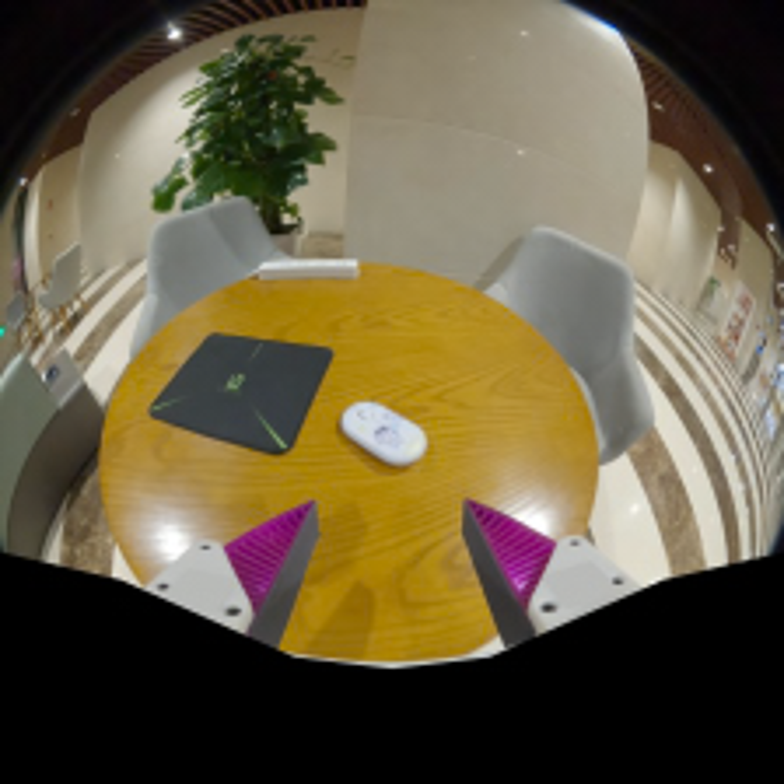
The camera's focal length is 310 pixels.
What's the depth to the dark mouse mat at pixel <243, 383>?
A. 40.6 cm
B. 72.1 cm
A.
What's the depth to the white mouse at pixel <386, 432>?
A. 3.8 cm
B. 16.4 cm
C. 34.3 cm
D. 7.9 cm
C.
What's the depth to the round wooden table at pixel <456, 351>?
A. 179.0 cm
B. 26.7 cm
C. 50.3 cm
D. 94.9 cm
C.
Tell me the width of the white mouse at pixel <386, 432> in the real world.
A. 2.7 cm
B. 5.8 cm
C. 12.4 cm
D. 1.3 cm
B.
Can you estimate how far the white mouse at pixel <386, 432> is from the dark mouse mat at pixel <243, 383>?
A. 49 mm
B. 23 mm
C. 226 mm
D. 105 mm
C.
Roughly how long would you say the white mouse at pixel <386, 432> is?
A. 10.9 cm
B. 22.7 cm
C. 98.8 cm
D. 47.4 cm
A.
